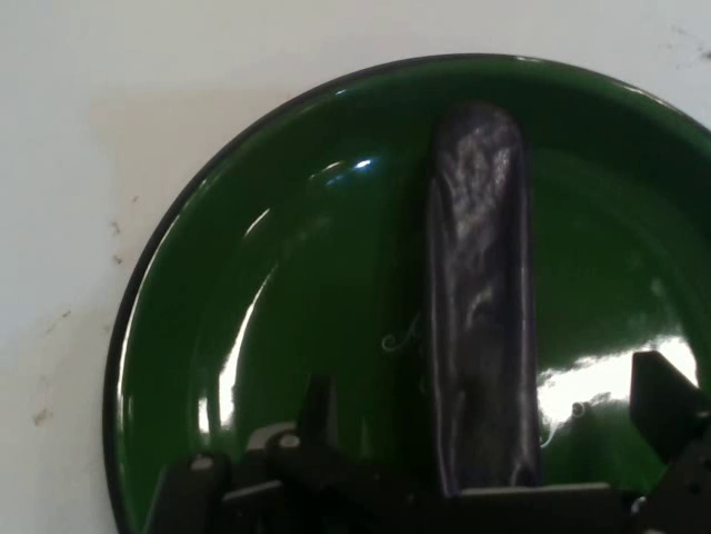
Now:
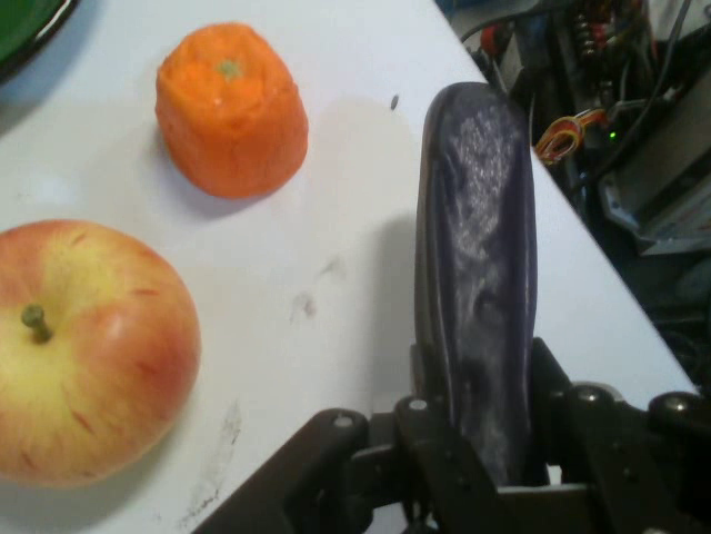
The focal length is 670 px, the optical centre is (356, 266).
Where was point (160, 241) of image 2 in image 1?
out of view
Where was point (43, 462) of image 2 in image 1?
out of view
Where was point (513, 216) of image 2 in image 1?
moved
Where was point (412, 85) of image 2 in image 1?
out of view
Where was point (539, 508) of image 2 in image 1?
on the gripper
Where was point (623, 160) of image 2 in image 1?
out of view
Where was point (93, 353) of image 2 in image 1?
out of view
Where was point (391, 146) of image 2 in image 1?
out of view
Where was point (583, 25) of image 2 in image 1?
out of view
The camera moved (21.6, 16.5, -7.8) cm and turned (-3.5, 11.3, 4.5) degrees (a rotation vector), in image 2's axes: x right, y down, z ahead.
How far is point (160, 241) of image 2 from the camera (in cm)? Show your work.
Same point in image 1: out of view, so can't triangulate
Estimated depth ≈ 28.0 cm
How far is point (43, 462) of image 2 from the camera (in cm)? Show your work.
Same point in image 1: out of view, so can't triangulate
Estimated depth ≈ 18.6 cm
